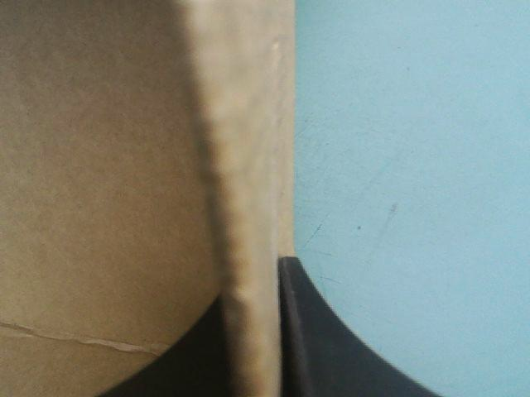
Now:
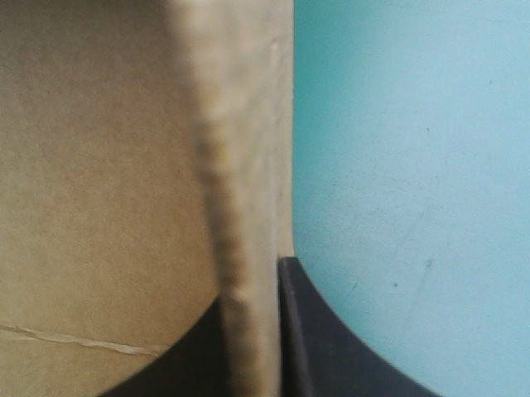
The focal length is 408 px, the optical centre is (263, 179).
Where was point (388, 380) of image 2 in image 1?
on the gripper
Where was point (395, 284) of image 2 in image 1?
[358, 227]
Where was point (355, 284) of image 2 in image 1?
[319, 225]
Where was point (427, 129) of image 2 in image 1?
[406, 68]
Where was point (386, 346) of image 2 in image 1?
[345, 286]
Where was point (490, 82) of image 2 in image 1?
[474, 24]
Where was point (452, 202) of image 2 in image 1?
[422, 148]
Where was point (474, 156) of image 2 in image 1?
[449, 102]
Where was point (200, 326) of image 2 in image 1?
on the gripper
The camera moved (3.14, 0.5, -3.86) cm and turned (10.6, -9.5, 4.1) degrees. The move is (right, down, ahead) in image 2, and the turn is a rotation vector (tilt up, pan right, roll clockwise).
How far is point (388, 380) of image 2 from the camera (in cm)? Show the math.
Same point in image 1: it moves with the camera, so can't triangulate
Estimated depth ~ 6.4 cm
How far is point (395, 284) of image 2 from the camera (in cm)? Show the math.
Same point in image 1: (358, 227)
Lens distortion: small
Corrected for the turn = (358, 227) rotated by (-10.6, 9.5, -4.1) degrees = (445, 301)
Parallax in x = 445 - 395 = 50 px
Pixels from centre = 445 - 263 = 182 px
Depth = (focal length * move right - pixels from centre * move ahead) / parallax = (408 * 3.14 - 182 * (-3.86)) / 50 = (1281.12 - (-702.52)) / 50 = 1983.64 / 50 = 39.7 cm
